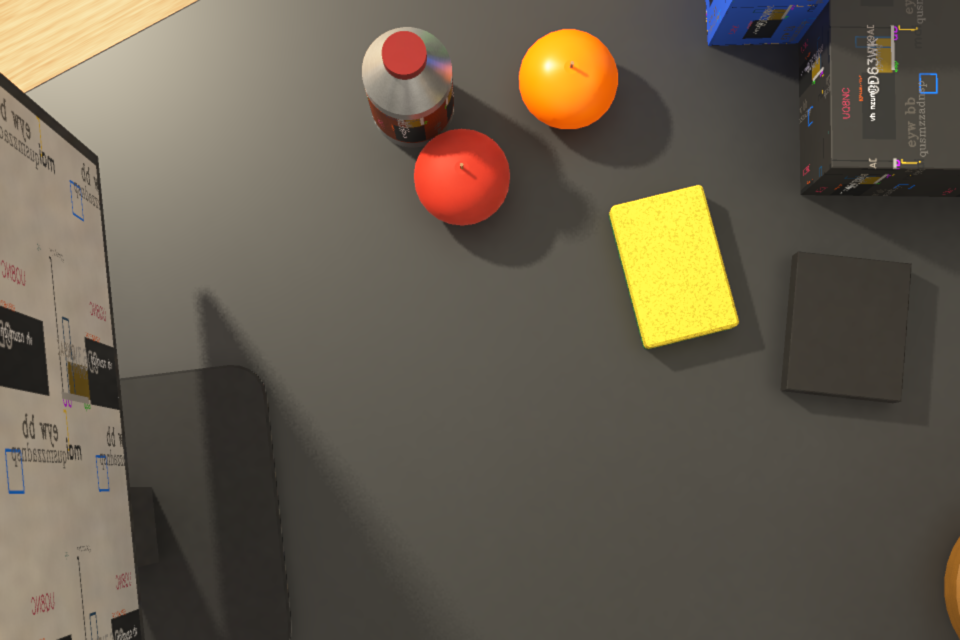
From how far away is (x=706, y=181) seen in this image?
1105 mm

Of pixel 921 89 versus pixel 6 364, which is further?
pixel 921 89

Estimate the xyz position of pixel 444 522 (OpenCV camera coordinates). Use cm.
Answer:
(-2.6, 15.0, 107.6)

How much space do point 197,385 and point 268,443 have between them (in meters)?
0.07

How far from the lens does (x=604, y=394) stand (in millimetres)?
1087

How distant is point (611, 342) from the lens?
3.580ft

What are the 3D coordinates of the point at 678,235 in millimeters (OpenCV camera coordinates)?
(147, -62, 1075)

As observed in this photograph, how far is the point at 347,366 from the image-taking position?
3.571 feet

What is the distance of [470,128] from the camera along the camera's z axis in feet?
3.64

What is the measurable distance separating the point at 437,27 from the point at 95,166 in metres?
0.29

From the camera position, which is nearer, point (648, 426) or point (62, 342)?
point (62, 342)

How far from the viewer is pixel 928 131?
1010mm

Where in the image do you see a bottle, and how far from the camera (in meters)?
[409,86], 0.989 meters

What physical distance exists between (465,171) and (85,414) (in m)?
0.33

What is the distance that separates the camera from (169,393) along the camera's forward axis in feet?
3.53

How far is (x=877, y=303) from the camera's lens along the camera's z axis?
107.2 centimetres

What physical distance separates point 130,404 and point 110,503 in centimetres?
18.2

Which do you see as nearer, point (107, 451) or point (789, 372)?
point (107, 451)
